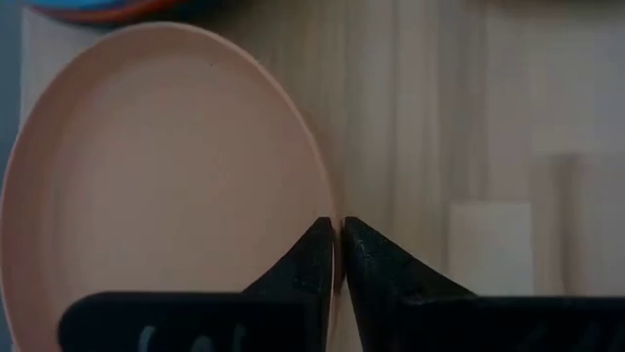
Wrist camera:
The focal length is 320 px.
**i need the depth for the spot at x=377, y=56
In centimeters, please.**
17.5 cm.

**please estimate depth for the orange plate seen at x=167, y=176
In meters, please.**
Around 0.148 m.

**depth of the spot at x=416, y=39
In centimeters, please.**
I'd say 17.2 cm.

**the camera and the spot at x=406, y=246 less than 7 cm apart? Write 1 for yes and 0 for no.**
0

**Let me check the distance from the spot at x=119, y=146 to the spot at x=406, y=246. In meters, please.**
It comes to 0.156 m.

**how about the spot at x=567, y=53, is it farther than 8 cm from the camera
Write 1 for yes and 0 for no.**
1

